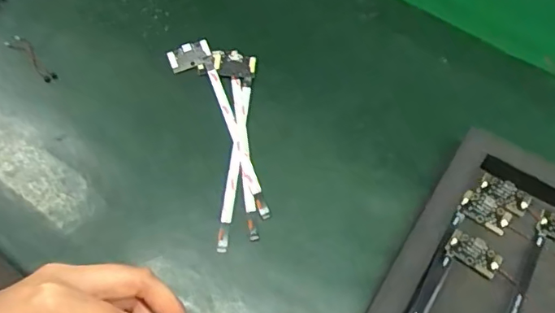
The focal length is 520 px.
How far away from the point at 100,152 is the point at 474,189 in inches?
11.70

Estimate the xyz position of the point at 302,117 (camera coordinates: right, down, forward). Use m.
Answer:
(0.022, -0.033, 0.444)

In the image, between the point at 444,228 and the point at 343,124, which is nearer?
the point at 444,228

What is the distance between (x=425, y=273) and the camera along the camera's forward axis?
348 millimetres

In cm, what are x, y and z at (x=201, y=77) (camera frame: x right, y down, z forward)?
(-6.6, -6.9, 45.2)

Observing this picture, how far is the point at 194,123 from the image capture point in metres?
0.430

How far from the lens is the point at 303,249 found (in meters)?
0.385

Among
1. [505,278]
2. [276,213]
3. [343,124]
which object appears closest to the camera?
[505,278]

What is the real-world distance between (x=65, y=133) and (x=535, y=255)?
0.377 metres

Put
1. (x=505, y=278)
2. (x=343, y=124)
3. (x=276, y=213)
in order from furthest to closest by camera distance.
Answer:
(x=343, y=124) > (x=276, y=213) > (x=505, y=278)

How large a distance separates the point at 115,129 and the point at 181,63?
8.1cm

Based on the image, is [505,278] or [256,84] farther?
[256,84]

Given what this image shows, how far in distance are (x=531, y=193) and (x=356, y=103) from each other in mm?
157

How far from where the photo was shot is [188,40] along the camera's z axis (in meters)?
0.470

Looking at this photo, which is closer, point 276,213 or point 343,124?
point 276,213

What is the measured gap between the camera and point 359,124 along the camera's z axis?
1.460 ft

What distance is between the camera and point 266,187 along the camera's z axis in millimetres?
409

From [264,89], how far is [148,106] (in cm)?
10.1

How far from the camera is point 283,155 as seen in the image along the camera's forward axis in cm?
42.1

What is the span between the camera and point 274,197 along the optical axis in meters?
0.406

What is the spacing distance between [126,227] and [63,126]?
113 mm

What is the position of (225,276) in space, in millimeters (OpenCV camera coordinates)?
(-38, 87, 375)

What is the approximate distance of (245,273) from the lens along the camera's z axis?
0.376 m
